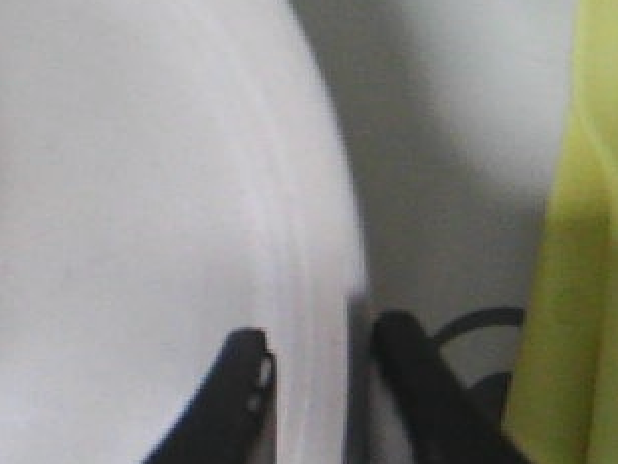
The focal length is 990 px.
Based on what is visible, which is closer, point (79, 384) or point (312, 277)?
point (312, 277)

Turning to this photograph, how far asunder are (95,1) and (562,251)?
3.60 inches

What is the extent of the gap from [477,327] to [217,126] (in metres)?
0.05

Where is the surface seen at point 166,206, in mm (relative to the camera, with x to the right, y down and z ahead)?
(-24, -4, 169)

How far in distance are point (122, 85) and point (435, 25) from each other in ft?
0.18

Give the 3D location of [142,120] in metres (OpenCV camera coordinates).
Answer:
(-0.029, -0.019, 0.171)

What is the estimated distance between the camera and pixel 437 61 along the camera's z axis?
0.523ft

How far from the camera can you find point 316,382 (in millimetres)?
151

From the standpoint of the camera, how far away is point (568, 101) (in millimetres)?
148

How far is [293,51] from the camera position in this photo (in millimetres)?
153

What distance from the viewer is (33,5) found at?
179mm

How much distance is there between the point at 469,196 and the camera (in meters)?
0.16

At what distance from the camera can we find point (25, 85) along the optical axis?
180 mm

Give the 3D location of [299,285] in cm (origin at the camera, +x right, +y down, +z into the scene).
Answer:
(-0.1, 0.8, 15.6)

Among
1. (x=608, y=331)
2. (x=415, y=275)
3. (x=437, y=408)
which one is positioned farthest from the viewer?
(x=415, y=275)

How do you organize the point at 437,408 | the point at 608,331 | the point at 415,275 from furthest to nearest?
the point at 415,275, the point at 608,331, the point at 437,408

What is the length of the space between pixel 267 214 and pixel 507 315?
4.1 centimetres

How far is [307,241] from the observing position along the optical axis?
154 millimetres

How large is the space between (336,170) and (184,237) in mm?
32

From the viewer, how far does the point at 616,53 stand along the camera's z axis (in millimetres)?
142

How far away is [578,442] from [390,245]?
0.04 m

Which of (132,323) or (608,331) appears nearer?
(608,331)

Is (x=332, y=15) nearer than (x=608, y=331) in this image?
No
